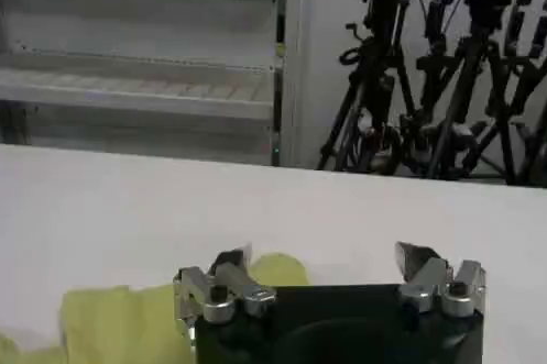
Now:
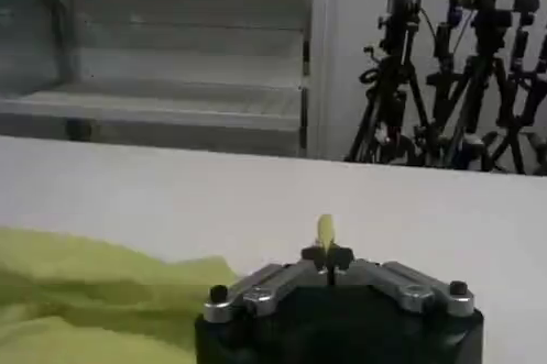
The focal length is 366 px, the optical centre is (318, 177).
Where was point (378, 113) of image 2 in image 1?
[361, 100]
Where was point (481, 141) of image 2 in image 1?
[470, 131]
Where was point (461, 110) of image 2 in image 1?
[452, 99]
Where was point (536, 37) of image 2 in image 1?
[532, 19]
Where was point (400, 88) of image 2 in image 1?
[387, 72]
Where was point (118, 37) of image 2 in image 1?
[55, 2]
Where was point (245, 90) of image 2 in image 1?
[210, 69]
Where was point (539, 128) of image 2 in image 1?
[529, 117]
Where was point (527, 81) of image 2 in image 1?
[520, 67]
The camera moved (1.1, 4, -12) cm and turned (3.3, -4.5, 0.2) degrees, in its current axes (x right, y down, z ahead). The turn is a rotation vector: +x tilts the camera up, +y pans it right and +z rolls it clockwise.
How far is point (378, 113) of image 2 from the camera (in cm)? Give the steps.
Same point in image 1: (361, 100)
Lens distortion: small
Without the rotation = (361, 100) rotated by (-3.3, 4.5, -0.2) degrees = (390, 121)
Parallax in x = 390 - 378 = 12 px
Pixels from centre = 390 - 318 = 72 px
Depth = (focal length · move right - pixels from centre · move ahead) / parallax = (366 · 1.1 - 72 · (-12)) / 12 = (402.6 - (-864)) / 12 = 1266.6 / 12 = 105.5 cm
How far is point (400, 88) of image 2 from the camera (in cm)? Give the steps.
Same point in image 1: (387, 72)
Lens distortion: small
Without the rotation = (387, 72) rotated by (-3.3, 4.5, -0.2) degrees = (416, 93)
Parallax in x = 416 - 400 = 16 px
Pixels from centre = 416 - 318 = 98 px
Depth = (focal length · move right - pixels from centre · move ahead) / parallax = (366 · 1.1 - 98 · (-12)) / 16 = (402.6 - (-1176)) / 16 = 1578.6 / 16 = 98.7 cm
